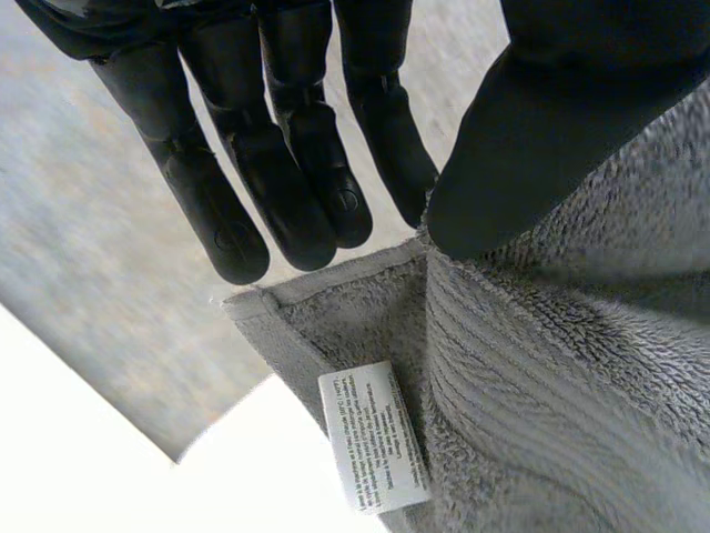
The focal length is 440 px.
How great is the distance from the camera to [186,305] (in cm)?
66.1

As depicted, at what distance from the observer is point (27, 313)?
61.0 cm

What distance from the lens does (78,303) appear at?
24.56 inches

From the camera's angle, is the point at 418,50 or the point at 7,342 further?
the point at 418,50

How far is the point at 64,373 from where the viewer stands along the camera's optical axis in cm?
60.8

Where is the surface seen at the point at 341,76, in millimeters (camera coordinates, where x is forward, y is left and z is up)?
(664, 23, 297)

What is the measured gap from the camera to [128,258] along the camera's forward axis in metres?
0.63

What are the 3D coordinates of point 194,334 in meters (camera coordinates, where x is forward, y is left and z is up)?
(0.671, 0.249, -0.100)

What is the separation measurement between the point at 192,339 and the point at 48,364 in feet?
0.62

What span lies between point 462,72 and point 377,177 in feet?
0.73

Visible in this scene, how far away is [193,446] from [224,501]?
0.23 meters

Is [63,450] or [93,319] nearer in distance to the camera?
[63,450]

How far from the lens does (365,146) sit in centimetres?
69.0

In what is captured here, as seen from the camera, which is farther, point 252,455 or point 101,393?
point 101,393

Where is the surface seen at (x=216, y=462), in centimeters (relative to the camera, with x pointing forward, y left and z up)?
(57.6, 18.5, -25.6)

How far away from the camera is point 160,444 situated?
26.71 inches

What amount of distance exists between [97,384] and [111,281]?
0.521ft

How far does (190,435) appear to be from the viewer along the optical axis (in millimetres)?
692

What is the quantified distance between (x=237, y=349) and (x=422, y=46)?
0.56 m

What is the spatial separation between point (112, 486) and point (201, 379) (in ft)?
0.61

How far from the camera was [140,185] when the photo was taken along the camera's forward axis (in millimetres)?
620
